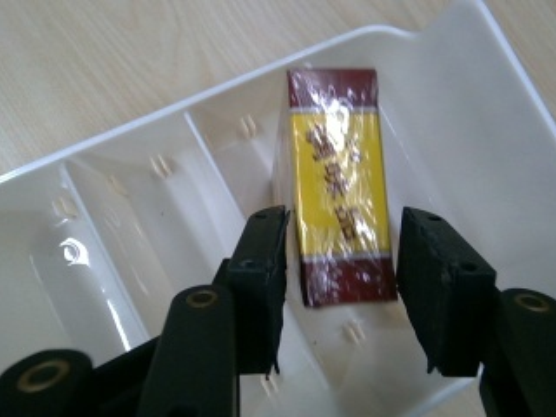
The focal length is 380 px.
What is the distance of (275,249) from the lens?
79mm

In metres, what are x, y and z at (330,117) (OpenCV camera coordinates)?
(0.015, -0.025, 0.105)

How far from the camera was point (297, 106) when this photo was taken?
0.10 m

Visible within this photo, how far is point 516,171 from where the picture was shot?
155 millimetres

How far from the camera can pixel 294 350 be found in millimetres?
201

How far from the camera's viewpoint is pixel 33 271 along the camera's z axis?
198mm

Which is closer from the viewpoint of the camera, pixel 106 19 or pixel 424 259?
pixel 424 259

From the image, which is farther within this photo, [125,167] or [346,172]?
[125,167]

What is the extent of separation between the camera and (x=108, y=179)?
0.633 feet

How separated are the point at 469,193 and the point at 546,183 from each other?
0.05 metres

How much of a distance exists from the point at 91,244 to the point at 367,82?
165 mm

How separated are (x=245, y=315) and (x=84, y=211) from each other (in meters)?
0.14

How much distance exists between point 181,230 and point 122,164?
1.77 inches

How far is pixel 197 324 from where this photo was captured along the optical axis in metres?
0.06

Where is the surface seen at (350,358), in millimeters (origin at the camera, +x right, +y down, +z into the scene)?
(39, 81, 200)

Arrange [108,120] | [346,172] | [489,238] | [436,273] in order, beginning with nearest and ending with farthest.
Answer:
1. [436,273]
2. [346,172]
3. [489,238]
4. [108,120]

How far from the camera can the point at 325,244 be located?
0.343ft

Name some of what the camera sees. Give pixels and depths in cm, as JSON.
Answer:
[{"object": "tray", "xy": [494, 112], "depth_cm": 15.2}]
